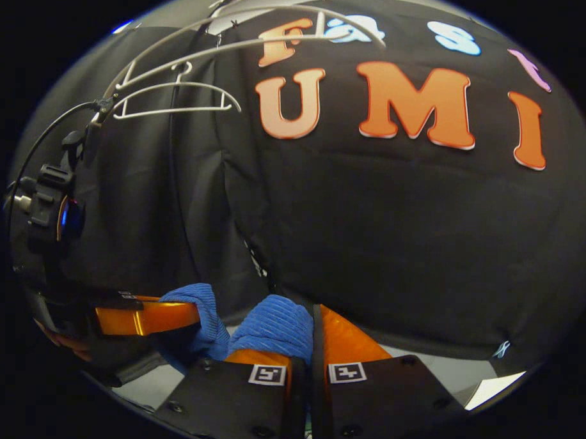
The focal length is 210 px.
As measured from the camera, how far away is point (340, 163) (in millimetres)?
695

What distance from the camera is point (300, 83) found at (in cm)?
64.5

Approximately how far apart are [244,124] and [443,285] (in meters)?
1.18

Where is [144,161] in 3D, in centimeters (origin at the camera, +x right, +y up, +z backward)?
(-63.6, 27.9, -67.0)

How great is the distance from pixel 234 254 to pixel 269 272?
0.25 meters

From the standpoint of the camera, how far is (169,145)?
71.9 cm

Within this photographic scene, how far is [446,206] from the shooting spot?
523 millimetres

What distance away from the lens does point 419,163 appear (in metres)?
0.54

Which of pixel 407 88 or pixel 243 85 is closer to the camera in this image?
pixel 407 88

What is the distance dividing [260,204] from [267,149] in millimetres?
315

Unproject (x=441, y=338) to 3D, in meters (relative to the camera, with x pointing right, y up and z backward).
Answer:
(0.722, -0.675, -0.640)

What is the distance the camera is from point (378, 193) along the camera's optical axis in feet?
2.14

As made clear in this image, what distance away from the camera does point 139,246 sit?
30.60 inches

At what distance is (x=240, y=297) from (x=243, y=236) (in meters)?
0.39

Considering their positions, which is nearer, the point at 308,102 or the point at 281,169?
the point at 308,102

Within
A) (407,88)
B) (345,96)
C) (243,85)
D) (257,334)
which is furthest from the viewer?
(243,85)

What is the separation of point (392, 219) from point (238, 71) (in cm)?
107.3

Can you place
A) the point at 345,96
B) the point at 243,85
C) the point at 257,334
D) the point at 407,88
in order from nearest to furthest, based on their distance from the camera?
the point at 257,334 → the point at 407,88 → the point at 345,96 → the point at 243,85

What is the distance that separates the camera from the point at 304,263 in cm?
96.3

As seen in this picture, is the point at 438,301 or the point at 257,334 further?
the point at 438,301

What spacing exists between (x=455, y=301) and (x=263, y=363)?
0.89 metres

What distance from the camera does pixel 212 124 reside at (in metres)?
0.88

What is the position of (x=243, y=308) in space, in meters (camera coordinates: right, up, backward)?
(-0.290, -0.574, -1.050)
